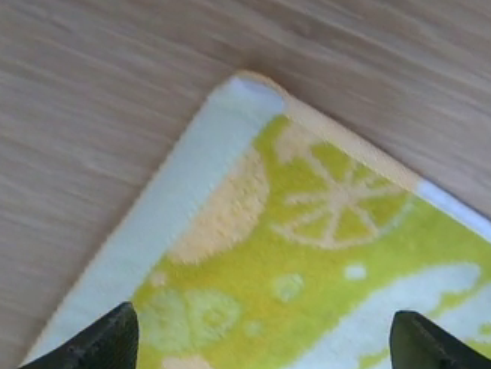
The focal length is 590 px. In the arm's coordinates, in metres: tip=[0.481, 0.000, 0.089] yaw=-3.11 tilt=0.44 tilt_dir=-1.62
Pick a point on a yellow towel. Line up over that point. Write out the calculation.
Yellow towel: at (270, 252)
Where the gripper would land: (264, 210)
Offset right in the picture ≈ 0.002 m
Offset up in the picture ≈ -0.017 m
Picture right, in the arm's axes = (cos(yaw), sin(yaw)) = (cos(-3.11), sin(-3.11)) = (-1.000, -0.032)
Picture up, in the arm's axes = (-sin(yaw), cos(yaw)) = (0.032, -1.000)
Move = offset right × picture right + offset up × picture up = 0.002 × (-1.000, -0.032) + (-0.017) × (0.032, -1.000) = (-0.003, 0.017) m
New position = tip + move = (0.481, 0.000) + (-0.003, 0.017) = (0.478, 0.017) m
Length of the move = √((-0.003)² + 0.017²) = 0.017 m
Lined up before the move (within 0.02 m)? 0.017 < 0.02, so yes
